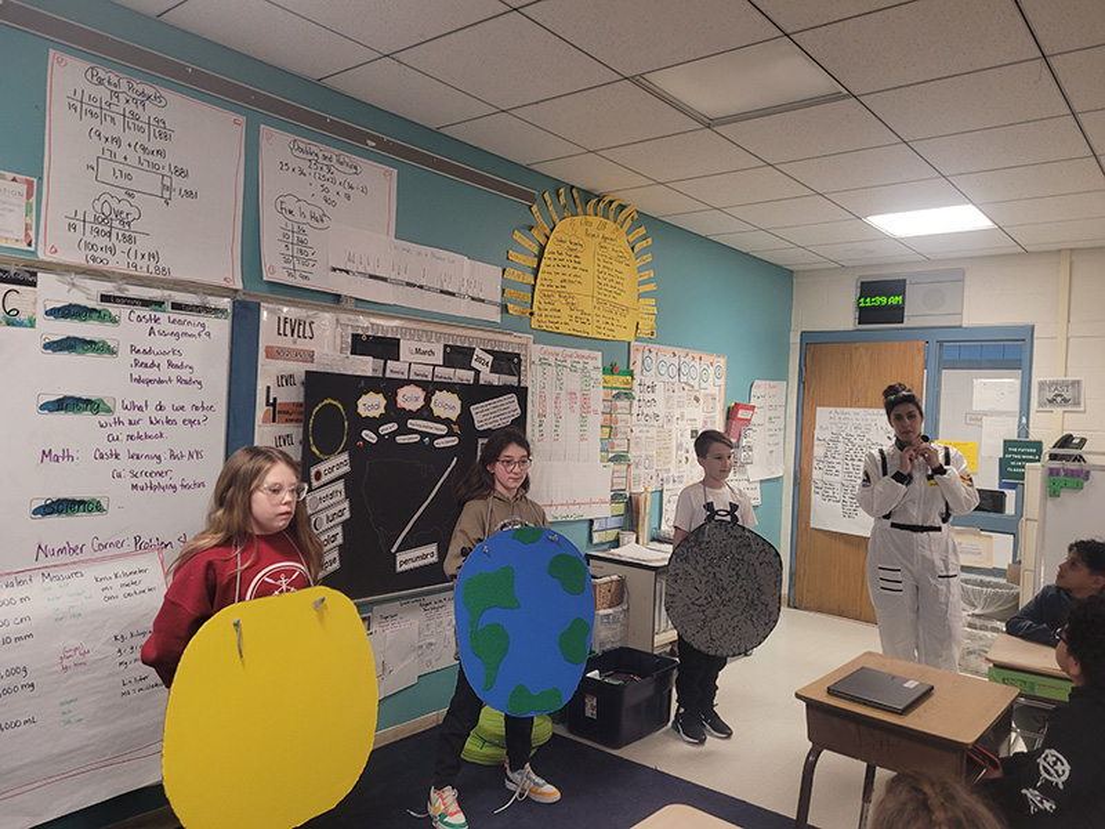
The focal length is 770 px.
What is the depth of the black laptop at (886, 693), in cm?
229.9
